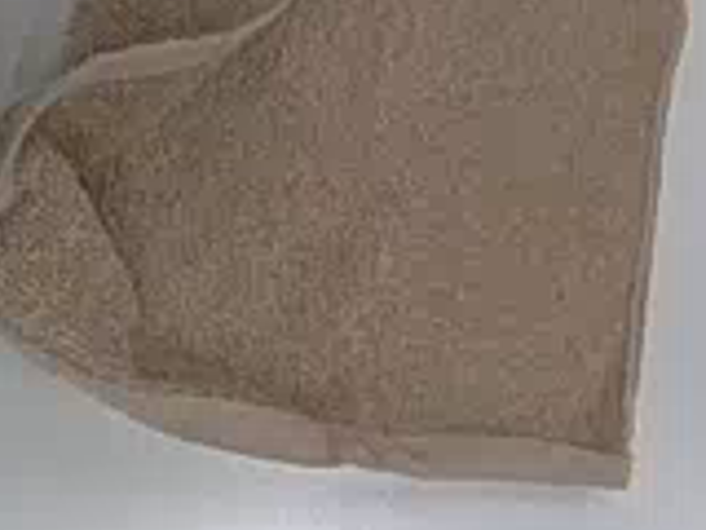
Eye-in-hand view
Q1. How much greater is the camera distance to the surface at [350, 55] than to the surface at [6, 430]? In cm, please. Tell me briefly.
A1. Around 5.5 cm, I think.

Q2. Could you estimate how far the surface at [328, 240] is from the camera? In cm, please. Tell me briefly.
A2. I'd estimate 31.3 cm.

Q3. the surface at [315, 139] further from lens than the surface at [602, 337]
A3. No.

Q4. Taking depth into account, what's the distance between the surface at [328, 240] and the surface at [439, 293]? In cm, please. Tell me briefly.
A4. Straight line: 5.3 cm.

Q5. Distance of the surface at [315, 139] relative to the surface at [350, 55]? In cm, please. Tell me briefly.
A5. Somewhere around 3.1 cm.

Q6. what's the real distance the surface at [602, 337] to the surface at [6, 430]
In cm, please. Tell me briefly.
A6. roughly 24.5 cm

